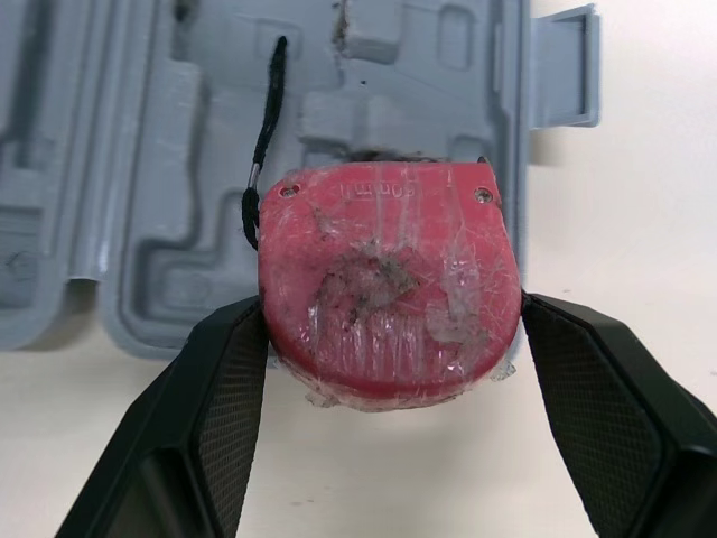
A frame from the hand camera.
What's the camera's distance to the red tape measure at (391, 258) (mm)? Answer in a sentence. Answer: The depth of the red tape measure at (391, 258) is 86 millimetres.
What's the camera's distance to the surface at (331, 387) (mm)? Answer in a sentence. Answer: The surface at (331, 387) appears at a camera distance of 83 millimetres.
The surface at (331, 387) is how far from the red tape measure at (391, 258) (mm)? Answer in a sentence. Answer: The actual distance between the red tape measure at (391, 258) and the surface at (331, 387) is close to 28 millimetres.
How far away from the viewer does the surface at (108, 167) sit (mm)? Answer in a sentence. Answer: The image puts the surface at (108, 167) at a depth of 114 millimetres.
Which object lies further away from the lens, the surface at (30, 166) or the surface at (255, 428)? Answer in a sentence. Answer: Looking at the surface at (30, 166) and the surface at (255, 428), the one further back is the surface at (30, 166).
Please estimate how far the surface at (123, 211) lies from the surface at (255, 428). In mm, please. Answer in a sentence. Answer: The distance separating the surface at (123, 211) and the surface at (255, 428) is roughly 68 millimetres.
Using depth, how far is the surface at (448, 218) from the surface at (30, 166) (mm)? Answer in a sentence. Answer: distance from the surface at (448, 218) to the surface at (30, 166) is roughly 107 millimetres
